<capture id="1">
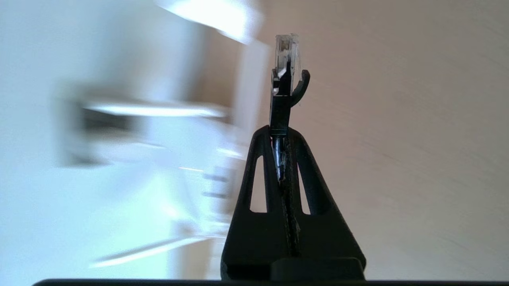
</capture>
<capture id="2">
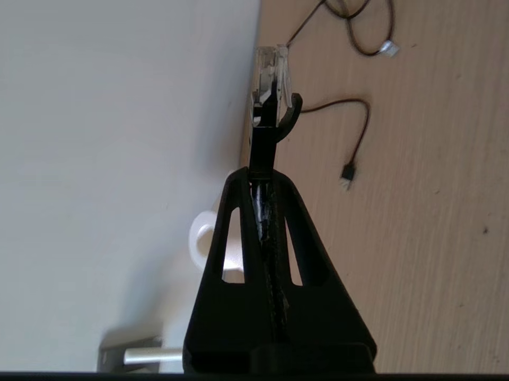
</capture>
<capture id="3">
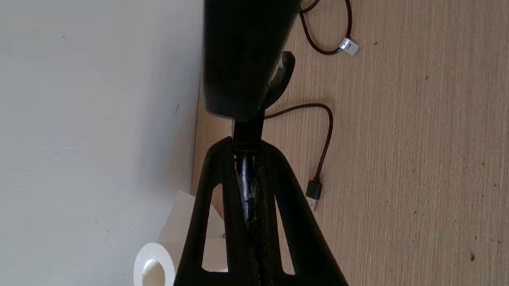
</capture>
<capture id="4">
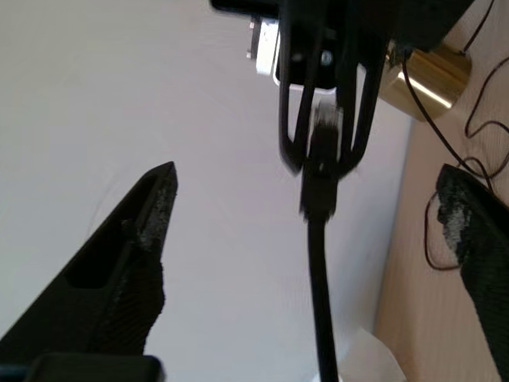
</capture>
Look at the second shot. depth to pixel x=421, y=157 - 0.361m
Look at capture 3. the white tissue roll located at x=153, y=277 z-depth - 0.401m
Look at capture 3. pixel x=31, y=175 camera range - 0.387m
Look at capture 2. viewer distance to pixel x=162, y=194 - 0.466m
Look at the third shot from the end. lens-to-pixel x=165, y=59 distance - 0.449m
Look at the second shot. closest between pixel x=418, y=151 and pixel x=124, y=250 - Pixel x=418, y=151
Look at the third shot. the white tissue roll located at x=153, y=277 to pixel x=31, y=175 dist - 0.165m
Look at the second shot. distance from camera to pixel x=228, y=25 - 0.512m
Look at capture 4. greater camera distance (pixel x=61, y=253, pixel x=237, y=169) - Pixel x=237, y=169
